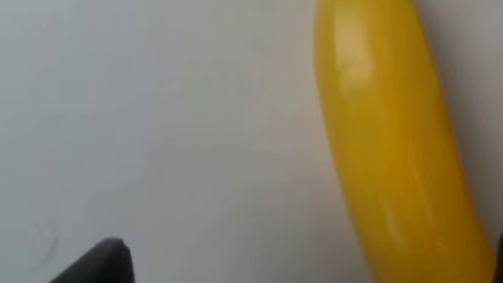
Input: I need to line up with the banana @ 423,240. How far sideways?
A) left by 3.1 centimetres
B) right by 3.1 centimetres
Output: B
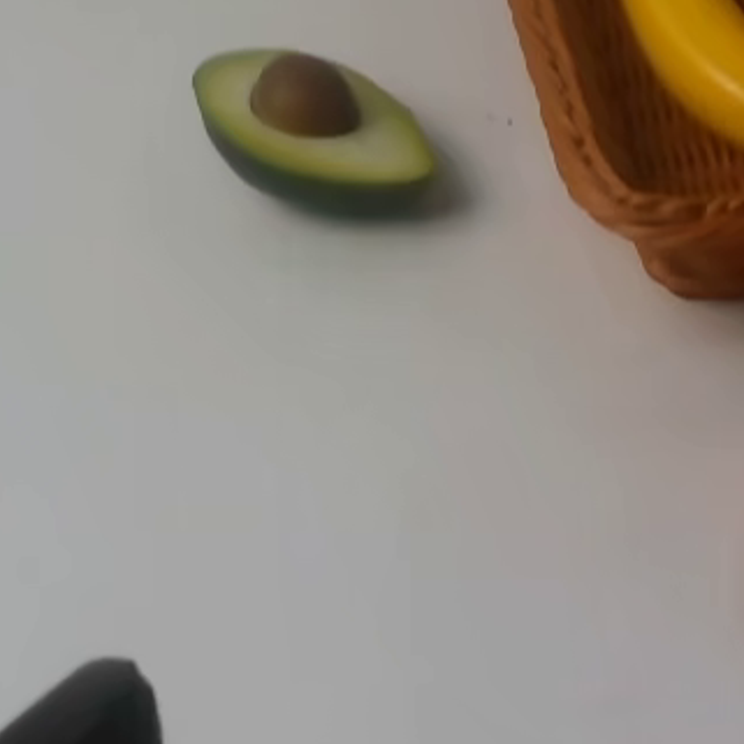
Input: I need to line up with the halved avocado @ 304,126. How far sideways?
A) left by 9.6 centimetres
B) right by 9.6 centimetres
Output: A
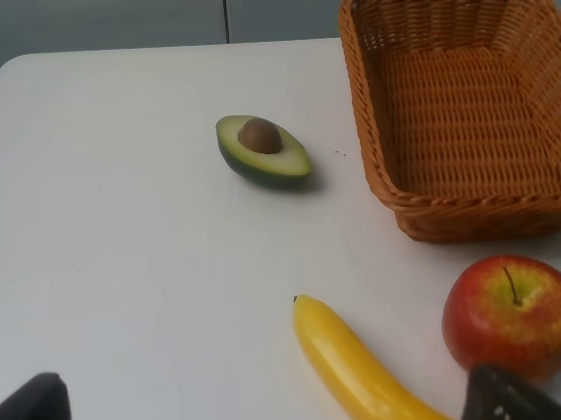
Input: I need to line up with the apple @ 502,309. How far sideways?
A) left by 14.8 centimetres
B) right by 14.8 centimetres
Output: B
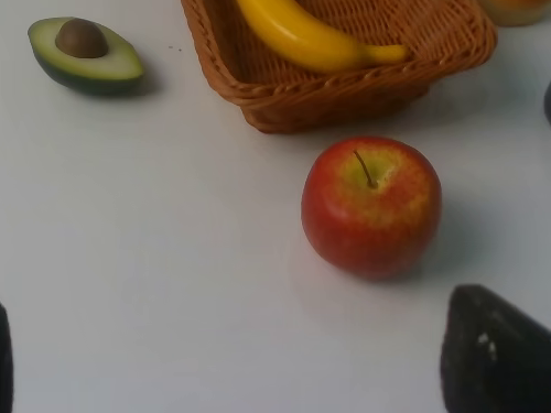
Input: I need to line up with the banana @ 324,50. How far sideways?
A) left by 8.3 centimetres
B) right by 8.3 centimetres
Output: B
